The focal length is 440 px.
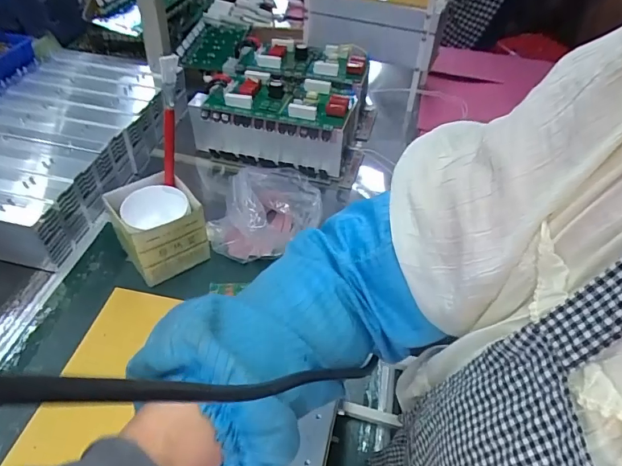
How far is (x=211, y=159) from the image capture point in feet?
2.924

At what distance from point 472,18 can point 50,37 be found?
1.337m

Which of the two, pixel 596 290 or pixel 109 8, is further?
pixel 109 8

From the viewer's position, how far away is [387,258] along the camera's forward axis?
0.271 meters

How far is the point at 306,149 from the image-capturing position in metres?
0.794

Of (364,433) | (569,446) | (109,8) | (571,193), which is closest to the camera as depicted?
(569,446)

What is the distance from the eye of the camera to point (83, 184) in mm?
684

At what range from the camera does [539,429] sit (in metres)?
0.184

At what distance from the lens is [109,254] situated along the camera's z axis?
27.11 inches

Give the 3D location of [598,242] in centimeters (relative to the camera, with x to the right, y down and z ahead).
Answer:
(12.3, 0.4, 19.3)

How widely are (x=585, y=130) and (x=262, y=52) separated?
32.93 inches

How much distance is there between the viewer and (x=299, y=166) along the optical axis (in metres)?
0.811

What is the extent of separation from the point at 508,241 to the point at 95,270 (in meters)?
0.621

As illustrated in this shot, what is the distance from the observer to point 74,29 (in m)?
1.065

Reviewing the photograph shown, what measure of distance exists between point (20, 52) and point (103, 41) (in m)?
0.215

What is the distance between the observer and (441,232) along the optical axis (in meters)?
0.251

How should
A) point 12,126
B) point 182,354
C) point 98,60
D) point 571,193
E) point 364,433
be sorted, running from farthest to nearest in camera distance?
1. point 98,60
2. point 12,126
3. point 364,433
4. point 182,354
5. point 571,193

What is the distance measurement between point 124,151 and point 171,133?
0.784 feet

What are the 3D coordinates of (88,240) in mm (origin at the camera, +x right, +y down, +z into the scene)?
(-369, 13, 718)

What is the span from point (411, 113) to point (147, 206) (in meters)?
0.645

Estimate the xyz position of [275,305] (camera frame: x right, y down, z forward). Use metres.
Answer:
(-0.021, 0.043, 0.261)

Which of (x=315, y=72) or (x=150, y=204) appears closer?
(x=150, y=204)

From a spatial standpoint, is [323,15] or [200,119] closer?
[200,119]
